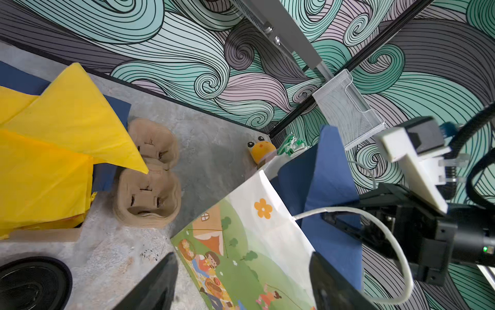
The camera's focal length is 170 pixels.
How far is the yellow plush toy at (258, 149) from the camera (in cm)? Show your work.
Physical span ≈ 8.9 cm
Opposite edges: (251, 155), (269, 142)
Span in pixels = √((269 − 251)² + (155 − 142)²) = 22 px
Depth = focal length × physical span ÷ span in pixels = 170 × 8.9 ÷ 22 = 68.8 cm
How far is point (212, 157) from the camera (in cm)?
56.9
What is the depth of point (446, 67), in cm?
56.9
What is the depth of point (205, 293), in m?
0.337
